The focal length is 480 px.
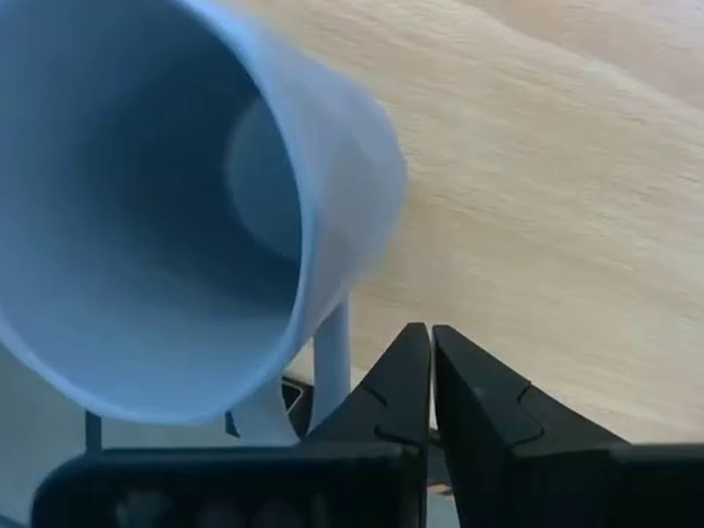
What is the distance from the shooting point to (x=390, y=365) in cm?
8.3

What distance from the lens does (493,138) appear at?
0.157m

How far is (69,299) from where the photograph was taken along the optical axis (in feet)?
0.366

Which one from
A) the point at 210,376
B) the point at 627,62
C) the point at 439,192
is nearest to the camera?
the point at 210,376

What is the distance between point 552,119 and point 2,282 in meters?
0.153

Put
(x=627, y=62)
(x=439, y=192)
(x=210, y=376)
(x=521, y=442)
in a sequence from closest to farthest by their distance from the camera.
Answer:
(x=521, y=442) < (x=210, y=376) < (x=627, y=62) < (x=439, y=192)

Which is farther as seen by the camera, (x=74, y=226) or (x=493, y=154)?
(x=493, y=154)

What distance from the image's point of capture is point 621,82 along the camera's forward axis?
0.458ft

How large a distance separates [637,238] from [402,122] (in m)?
0.088

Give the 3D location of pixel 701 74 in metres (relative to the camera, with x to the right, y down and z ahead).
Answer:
(0.104, -0.056, 0.131)

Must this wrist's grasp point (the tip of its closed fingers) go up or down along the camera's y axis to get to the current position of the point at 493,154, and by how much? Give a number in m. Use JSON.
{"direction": "up", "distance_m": 0.055}

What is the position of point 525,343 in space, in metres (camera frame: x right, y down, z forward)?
(0.064, 0.029, 0.171)

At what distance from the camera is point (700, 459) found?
33 millimetres

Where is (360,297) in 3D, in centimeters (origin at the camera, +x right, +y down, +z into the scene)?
(0.4, 1.3, 19.0)

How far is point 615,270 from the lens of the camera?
154 millimetres

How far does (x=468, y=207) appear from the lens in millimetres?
166

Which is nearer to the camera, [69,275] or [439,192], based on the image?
[69,275]

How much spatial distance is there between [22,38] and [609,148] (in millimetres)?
154

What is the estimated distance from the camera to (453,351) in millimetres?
87

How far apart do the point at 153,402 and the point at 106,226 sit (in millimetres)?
50

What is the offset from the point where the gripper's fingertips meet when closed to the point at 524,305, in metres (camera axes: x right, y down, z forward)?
(0.042, -0.003, 0.060)

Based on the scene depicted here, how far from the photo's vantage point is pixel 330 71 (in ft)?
0.499

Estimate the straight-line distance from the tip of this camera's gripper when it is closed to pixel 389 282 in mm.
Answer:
77

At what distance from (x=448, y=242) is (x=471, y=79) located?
0.184ft

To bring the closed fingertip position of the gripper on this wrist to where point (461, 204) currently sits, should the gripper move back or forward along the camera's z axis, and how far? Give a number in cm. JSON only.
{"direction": "forward", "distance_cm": 5.9}

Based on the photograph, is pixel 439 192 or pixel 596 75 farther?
pixel 439 192

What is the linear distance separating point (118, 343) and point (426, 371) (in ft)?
0.227
